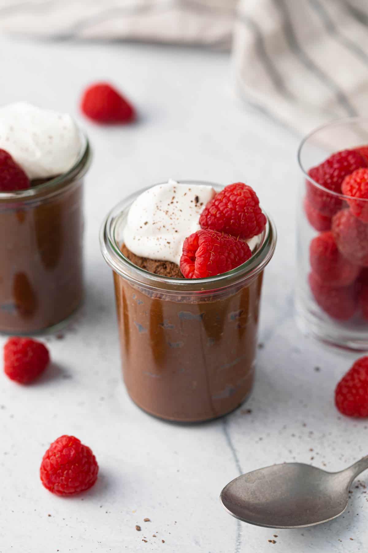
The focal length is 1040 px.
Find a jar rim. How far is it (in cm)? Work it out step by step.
Pixel: (179, 282)
Opposite edges: (101, 246), (265, 264)
Size in pixels = √((265 − 101)² + (264 − 246)²) = 165 px
Actual size ≈ 6.6 cm
Distance = focal length × actual size ÷ size in pixels = 1040 × 6.6 ÷ 165 = 41.6 cm
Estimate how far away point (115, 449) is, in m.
0.444
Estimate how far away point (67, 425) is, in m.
0.455
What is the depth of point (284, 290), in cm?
53.5
